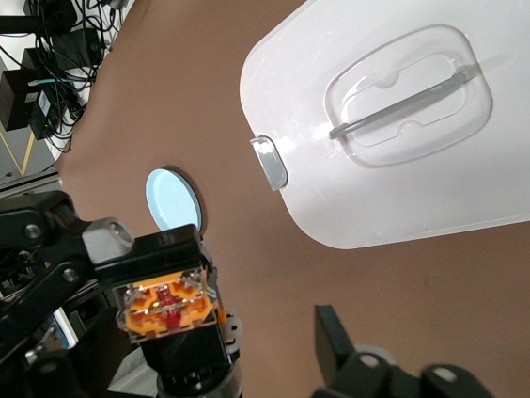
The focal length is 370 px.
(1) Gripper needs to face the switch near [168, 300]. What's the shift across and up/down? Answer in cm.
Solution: For the TCP to aim directly at the switch near [168, 300], the required in-plane correction is 1.2 cm to the left and 3.1 cm up.
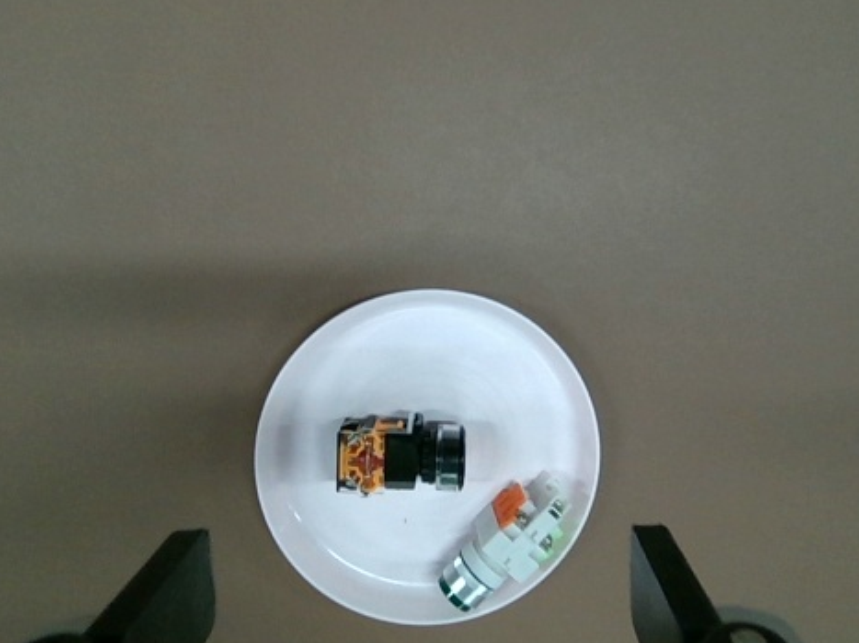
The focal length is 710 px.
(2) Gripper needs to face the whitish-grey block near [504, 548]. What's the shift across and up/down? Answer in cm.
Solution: For the TCP to aim directly at the whitish-grey block near [504, 548], the required in-plane correction is 3.2 cm to the right and 10.2 cm down.
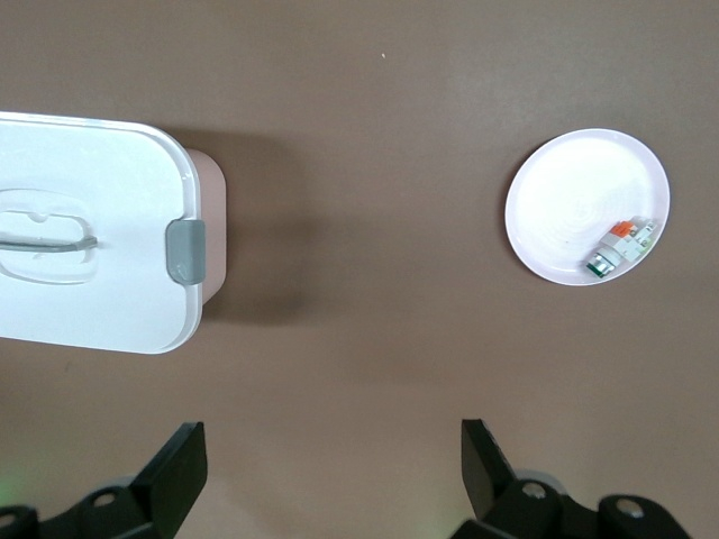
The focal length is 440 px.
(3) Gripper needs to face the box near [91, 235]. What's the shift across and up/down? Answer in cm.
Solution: For the TCP to aim directly at the box near [91, 235], the required in-plane correction is 26.1 cm to the left and 6.4 cm up.
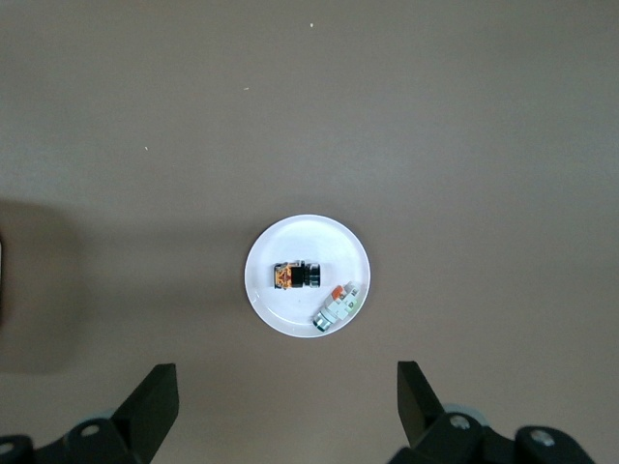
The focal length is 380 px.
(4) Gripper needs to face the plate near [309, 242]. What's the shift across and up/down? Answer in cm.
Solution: For the TCP to aim directly at the plate near [309, 242], the required in-plane correction is 1.2 cm to the right and 0.1 cm up.
